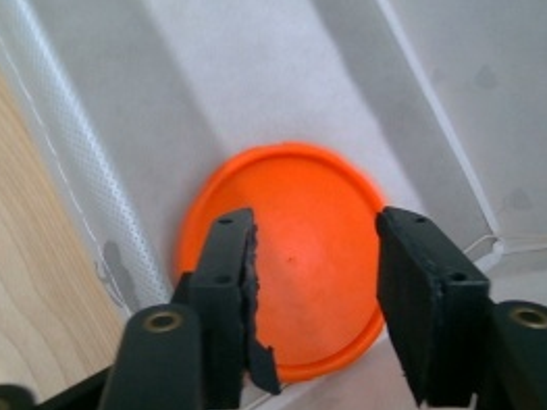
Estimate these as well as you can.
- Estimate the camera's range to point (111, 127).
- 294mm
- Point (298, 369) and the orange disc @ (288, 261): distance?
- 64mm
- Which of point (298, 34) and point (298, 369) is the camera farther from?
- Point (298, 34)
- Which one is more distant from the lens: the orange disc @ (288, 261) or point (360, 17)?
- Point (360, 17)
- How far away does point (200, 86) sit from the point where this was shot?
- 315mm
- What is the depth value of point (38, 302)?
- 260mm
